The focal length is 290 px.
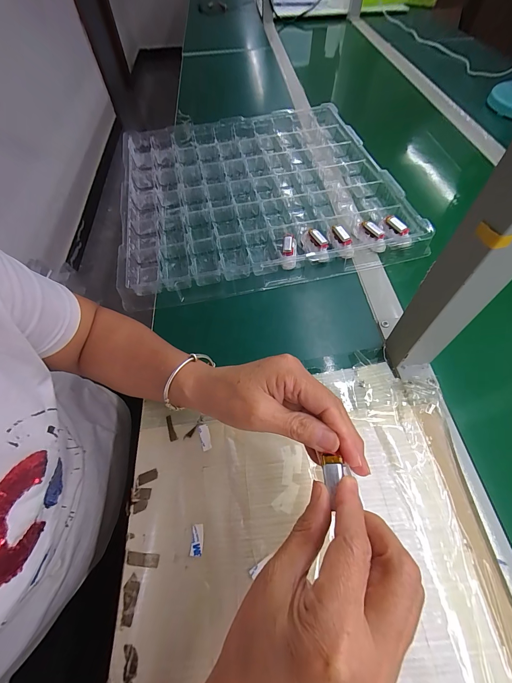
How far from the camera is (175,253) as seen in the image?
46.1 centimetres

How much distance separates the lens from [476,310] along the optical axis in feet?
0.871

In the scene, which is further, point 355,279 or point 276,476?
point 355,279

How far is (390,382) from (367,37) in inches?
56.63

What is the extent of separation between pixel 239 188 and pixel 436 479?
538 mm

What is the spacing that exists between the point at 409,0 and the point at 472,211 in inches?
71.69

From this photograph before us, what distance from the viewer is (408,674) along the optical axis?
21.9 cm

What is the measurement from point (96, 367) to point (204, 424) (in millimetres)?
136

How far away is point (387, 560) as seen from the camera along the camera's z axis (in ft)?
0.497

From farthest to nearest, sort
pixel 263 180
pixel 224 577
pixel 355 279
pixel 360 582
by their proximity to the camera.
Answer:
pixel 263 180 → pixel 355 279 → pixel 224 577 → pixel 360 582

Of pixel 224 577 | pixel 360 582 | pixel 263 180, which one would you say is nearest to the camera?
pixel 360 582

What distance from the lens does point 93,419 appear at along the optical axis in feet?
1.348

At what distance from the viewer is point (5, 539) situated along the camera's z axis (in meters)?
0.223

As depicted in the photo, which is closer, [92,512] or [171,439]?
[171,439]

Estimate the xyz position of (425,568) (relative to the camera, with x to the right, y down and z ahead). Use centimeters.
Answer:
(14.5, 19.4, 25.0)

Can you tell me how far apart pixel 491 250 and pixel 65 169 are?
5.968 feet

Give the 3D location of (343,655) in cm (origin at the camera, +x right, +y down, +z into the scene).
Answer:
(3.7, 13.4, 12.5)

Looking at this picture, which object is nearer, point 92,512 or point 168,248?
point 92,512

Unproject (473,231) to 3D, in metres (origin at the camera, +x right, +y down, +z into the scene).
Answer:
(0.164, -0.083, 0.220)

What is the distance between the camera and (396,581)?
0.470 ft

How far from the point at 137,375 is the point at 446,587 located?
1.085 ft

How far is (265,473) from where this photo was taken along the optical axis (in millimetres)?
296

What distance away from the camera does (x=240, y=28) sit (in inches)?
62.82
